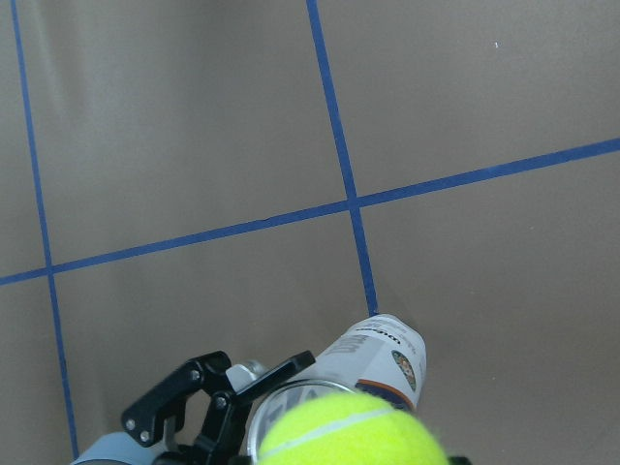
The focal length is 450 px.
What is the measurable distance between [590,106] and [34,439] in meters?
0.72

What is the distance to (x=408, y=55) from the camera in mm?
409

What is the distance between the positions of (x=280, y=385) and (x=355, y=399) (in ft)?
0.27

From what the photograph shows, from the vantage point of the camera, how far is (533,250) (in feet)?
1.23

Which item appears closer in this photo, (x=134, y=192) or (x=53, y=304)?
(x=134, y=192)

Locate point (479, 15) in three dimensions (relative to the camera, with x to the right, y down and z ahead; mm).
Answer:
(147, -187, 388)

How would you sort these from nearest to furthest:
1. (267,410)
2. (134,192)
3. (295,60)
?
(267,410)
(295,60)
(134,192)

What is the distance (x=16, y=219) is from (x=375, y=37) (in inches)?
19.66

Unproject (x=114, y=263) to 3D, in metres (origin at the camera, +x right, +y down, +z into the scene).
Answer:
(-0.230, 0.039, 0.526)

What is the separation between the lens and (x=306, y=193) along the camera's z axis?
0.44 meters

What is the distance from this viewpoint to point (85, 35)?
54.0 cm

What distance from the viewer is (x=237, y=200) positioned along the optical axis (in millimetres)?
470

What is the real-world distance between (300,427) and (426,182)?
30.3 centimetres

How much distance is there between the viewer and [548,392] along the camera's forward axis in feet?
1.21

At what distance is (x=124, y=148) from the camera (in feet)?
1.71

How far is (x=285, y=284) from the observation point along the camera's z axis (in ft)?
1.48

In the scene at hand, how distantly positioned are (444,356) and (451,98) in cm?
23.0

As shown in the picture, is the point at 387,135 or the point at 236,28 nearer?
the point at 387,135

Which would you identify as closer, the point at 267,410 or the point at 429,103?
the point at 267,410

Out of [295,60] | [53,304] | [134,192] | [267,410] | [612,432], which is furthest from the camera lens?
[53,304]

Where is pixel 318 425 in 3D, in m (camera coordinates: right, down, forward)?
(0.003, 0.061, 0.140)

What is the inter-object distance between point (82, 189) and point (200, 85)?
198 mm

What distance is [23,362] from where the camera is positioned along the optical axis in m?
0.58
